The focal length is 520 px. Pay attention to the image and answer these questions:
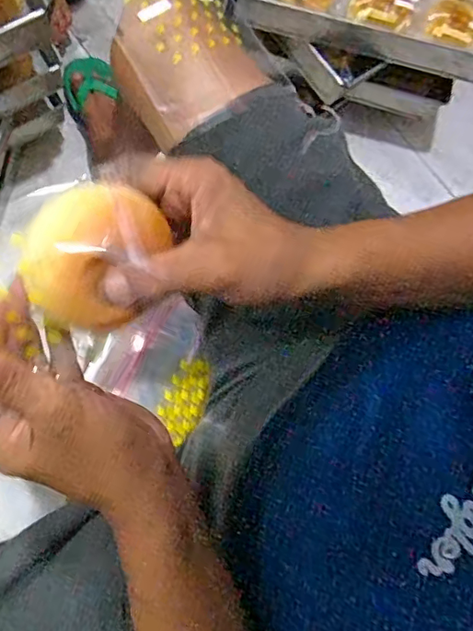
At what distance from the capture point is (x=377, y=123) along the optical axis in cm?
103.5

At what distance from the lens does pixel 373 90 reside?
3.155ft

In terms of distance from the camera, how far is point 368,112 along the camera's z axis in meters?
1.012

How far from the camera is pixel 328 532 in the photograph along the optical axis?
40.7 cm

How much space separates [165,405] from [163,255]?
0.929ft

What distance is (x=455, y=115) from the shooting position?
3.629 ft

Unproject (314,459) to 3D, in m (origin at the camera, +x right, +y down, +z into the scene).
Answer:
(0.048, 0.104, 0.432)

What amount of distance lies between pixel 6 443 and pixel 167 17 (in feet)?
1.230

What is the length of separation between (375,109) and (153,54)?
672 millimetres

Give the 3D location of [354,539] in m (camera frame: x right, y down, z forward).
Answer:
(0.070, 0.150, 0.406)

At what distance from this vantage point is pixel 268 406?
0.450 metres

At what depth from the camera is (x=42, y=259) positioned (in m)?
0.258

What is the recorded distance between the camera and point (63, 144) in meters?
0.929

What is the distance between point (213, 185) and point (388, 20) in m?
0.685

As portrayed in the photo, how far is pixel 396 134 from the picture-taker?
41.59 inches

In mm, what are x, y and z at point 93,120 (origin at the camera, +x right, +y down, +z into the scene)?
(-279, -375, 908)
